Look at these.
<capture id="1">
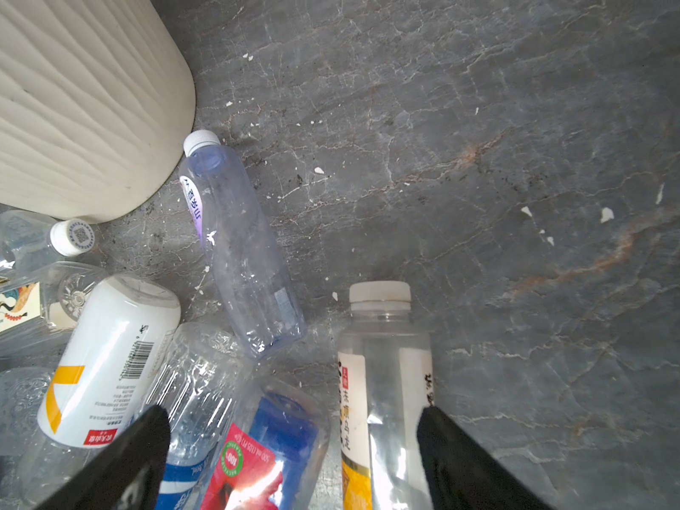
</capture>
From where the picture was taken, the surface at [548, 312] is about 22.1 cm away.
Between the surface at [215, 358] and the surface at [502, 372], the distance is 19.6 cm.
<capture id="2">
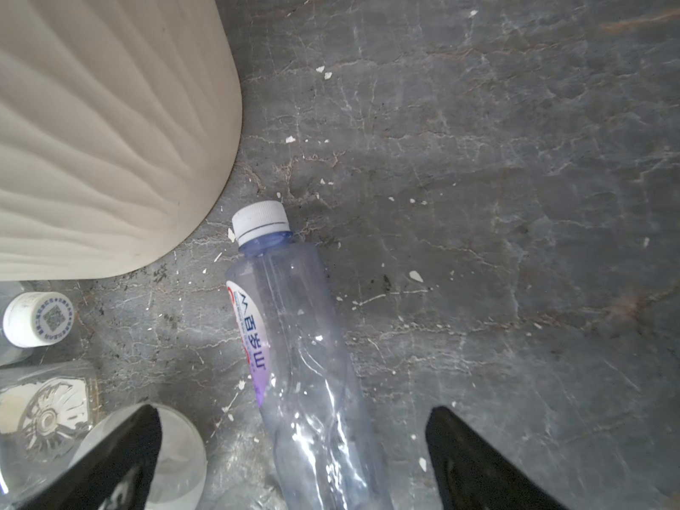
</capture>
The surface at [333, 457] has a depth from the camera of 13.7 cm.
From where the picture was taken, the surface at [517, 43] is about 21.5 cm away.
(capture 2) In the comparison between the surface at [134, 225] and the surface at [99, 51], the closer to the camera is the surface at [99, 51].
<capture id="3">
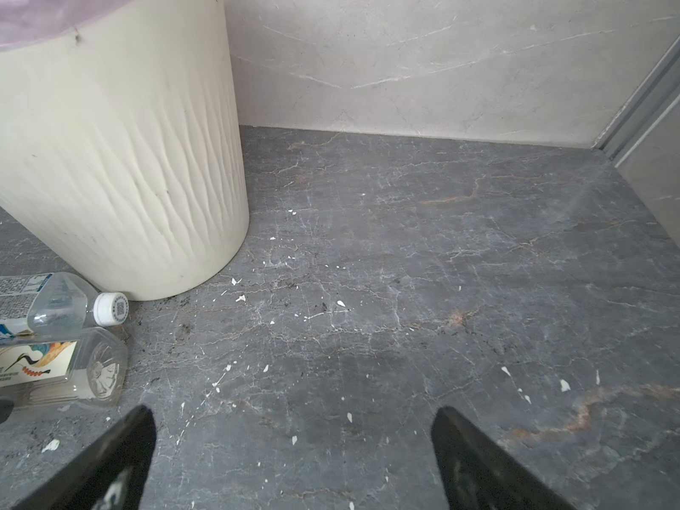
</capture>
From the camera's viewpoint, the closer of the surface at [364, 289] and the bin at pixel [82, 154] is the bin at pixel [82, 154].
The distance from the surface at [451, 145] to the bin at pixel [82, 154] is 51.7 cm.
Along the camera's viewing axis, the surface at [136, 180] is 18.9 cm out.
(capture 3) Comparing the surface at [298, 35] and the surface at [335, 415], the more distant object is the surface at [298, 35].
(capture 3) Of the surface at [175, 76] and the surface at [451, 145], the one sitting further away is the surface at [451, 145].
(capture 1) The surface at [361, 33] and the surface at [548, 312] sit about 27.0 cm from each other.
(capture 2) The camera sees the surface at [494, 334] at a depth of 19.3 cm.
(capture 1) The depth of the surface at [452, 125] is 25.3 cm.
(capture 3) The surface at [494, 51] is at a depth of 47.1 cm.
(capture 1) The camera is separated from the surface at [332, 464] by 21.3 cm.
